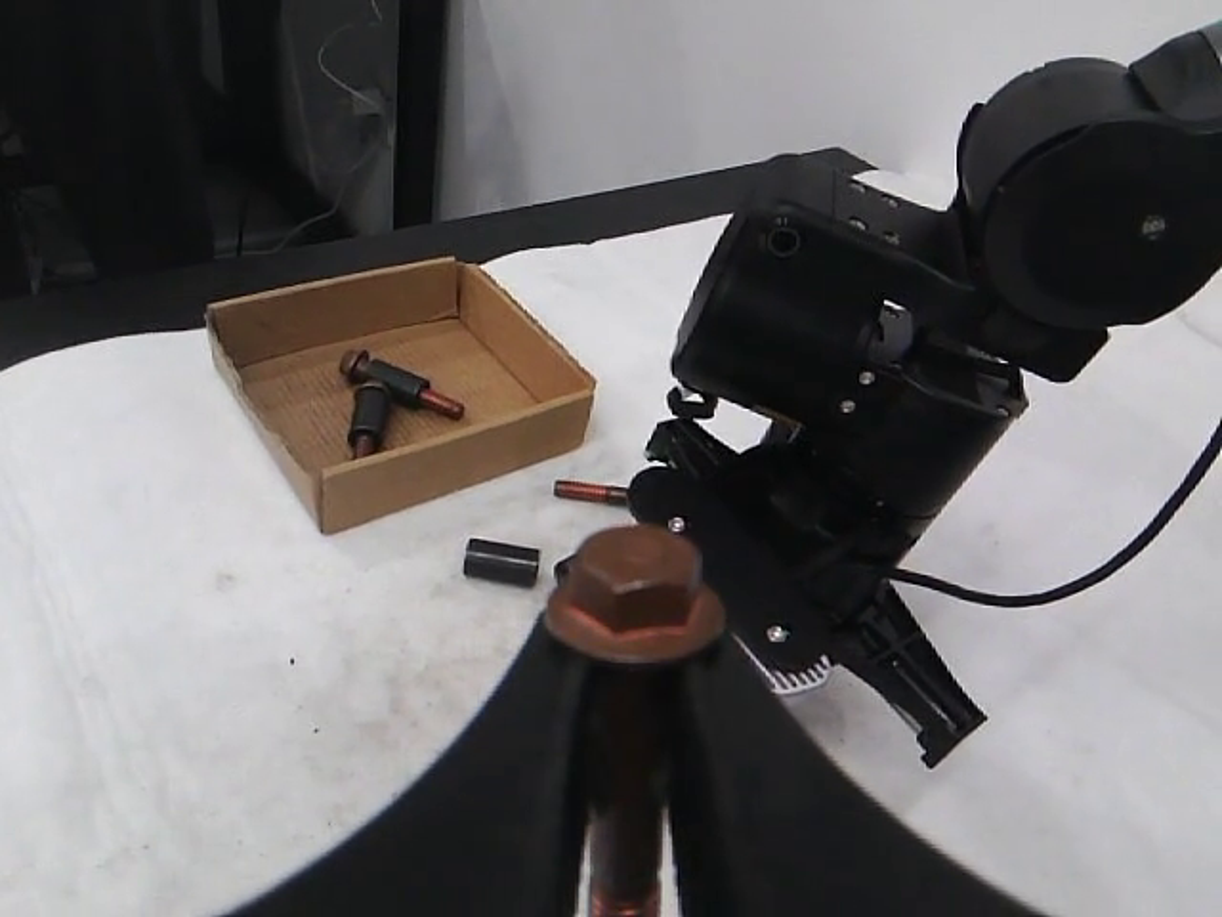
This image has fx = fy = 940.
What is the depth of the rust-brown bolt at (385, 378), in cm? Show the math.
Physical span: about 7.7 cm
Endpoints: (342, 358), (463, 414)
Apparent span = sqrt((463 - 342)^2 + (414 - 358)^2) = 133 px
Depth = focal length * physical span / apparent span = 940 * 7.7 / 133 = 54.4 cm
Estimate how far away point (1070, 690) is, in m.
0.442
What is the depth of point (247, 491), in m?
0.461
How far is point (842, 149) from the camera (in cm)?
95.9
